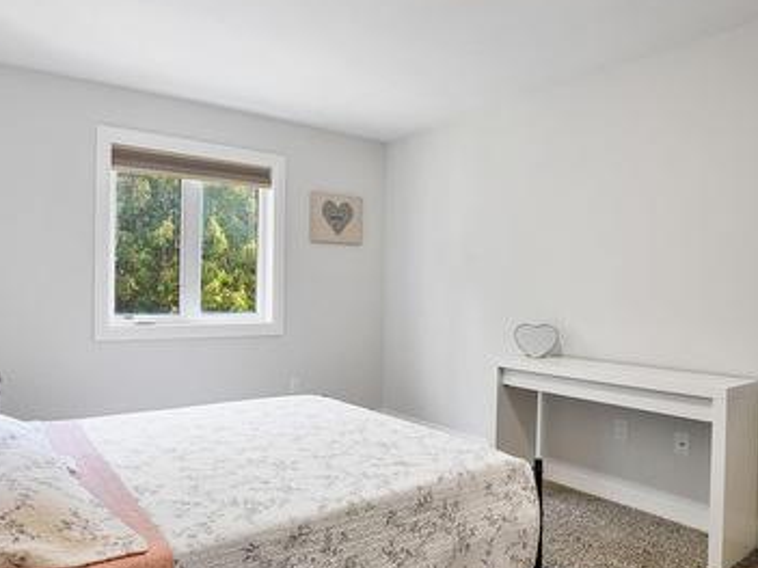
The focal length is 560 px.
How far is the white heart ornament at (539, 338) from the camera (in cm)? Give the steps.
Edge pixels: (513, 340), (560, 340)
Physical size ≈ 28.6 cm
Size in the image = 560 − 513 = 47 px
Depth = focal length × physical size ÷ size in the image = 560 × 28.6 ÷ 47 = 340.8 cm
